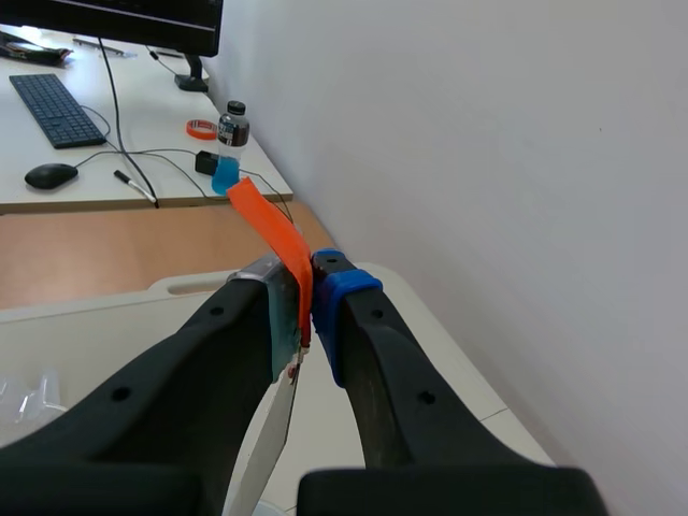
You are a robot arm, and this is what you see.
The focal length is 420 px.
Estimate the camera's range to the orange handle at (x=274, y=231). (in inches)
Depth: 4.3in.
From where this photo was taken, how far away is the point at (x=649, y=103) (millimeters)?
460mm, roughly.
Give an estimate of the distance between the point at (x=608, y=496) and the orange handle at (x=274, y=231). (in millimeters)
approx 656mm
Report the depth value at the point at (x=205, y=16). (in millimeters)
Estimated at 1176mm.
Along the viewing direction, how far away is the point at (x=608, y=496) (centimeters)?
I'd estimate 54.9cm.
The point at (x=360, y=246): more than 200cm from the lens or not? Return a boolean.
false
